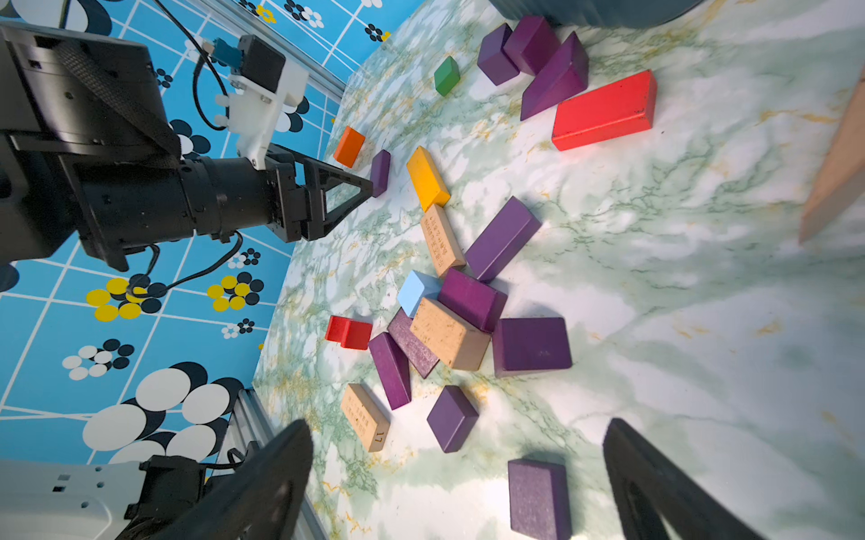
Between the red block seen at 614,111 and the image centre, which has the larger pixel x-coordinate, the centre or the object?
the object
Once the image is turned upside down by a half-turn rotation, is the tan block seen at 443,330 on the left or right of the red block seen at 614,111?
right
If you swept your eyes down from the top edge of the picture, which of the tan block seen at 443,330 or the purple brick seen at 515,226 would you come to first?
the purple brick
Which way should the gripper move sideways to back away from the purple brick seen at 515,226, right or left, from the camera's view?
left
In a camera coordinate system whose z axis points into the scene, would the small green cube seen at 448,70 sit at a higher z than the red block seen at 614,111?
yes
